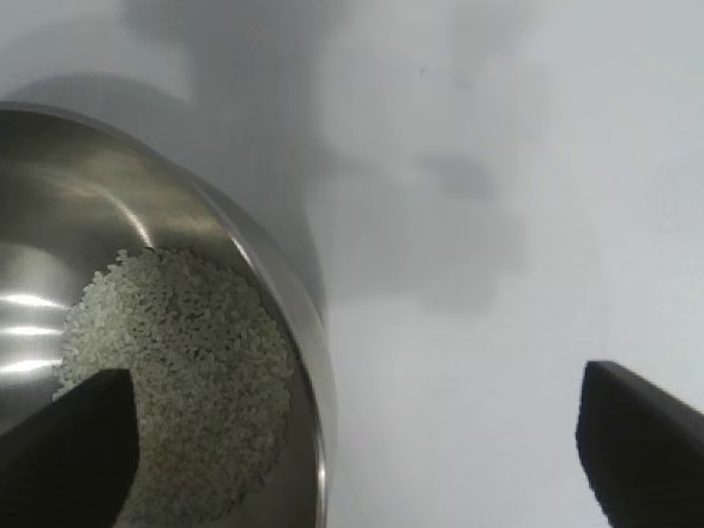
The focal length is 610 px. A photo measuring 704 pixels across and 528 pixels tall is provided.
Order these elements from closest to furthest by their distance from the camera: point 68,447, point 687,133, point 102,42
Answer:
1. point 68,447
2. point 687,133
3. point 102,42

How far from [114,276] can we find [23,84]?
0.332ft

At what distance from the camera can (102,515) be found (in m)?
0.108

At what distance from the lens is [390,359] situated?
24.2 centimetres

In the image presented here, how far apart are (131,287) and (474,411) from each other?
0.479 feet

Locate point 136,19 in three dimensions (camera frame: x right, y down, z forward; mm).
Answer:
(-92, -104, 261)

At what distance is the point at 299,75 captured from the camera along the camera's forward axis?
0.245 metres

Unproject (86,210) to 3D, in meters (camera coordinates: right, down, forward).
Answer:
(-0.103, -0.021, 0.240)

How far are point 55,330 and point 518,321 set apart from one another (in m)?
0.188

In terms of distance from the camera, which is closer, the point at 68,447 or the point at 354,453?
the point at 68,447

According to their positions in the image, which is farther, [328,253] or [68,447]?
[328,253]

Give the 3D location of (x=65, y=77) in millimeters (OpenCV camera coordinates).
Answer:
(-126, -82, 271)

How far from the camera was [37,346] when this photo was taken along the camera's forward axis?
25.7 cm

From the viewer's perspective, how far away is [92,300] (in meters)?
0.257

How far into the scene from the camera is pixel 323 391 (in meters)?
0.167

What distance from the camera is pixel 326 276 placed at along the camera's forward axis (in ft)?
0.807

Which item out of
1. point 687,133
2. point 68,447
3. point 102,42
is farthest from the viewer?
point 102,42

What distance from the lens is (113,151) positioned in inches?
8.01

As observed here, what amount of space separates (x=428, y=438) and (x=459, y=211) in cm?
8.8

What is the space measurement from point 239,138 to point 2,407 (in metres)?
0.144

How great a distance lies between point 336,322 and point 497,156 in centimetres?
8.9

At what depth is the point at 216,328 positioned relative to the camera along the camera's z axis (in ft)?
0.810
